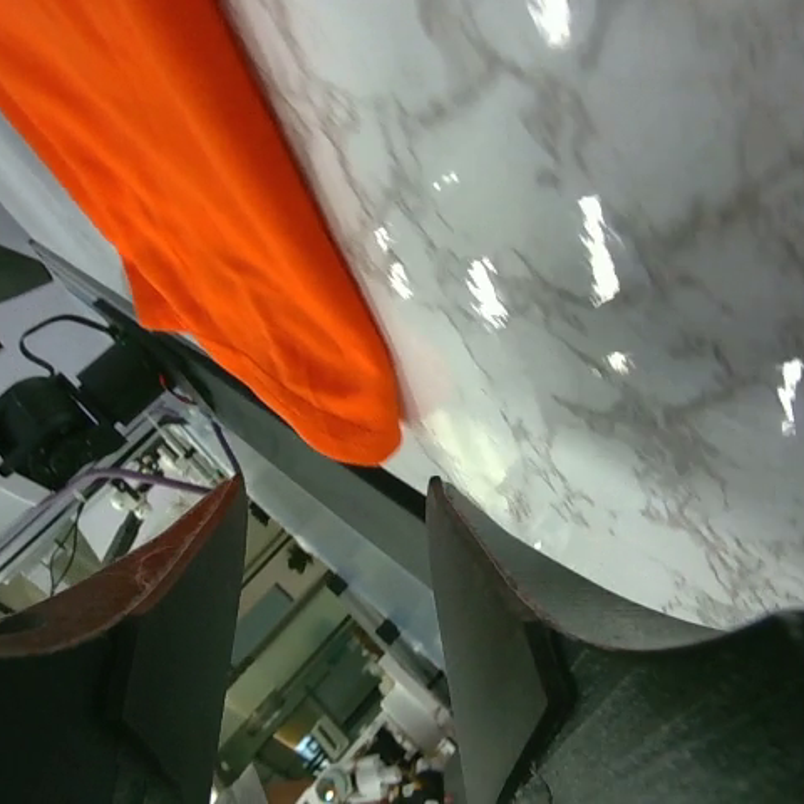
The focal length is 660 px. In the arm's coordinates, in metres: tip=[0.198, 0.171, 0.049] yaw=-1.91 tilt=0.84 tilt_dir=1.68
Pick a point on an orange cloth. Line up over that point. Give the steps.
Orange cloth: pixel (136, 96)
Spot straight below the gripper: (460, 371)
Offset right in the picture ~ -0.107 m
Offset up in the picture ~ 0.018 m
Picture right, in the arm's axes = (cos(yaw), sin(yaw)) = (cos(-1.91), sin(-1.91)) = (-0.333, -0.943)
Picture up, in the arm's axes = (-sin(yaw), cos(yaw)) = (0.943, -0.333)
Move = offset right * picture right + offset up * picture up = -0.107 * (-0.333, -0.943) + 0.018 * (0.943, -0.333) = (0.053, 0.095) m
Target = tip + move = (0.198, 0.171) + (0.053, 0.095) = (0.251, 0.266) m
Length of the move = sqrt(0.053**2 + 0.095**2) = 0.109 m
Lined up before the move (within 0.02 m)? 0.109 >= 0.02, so no
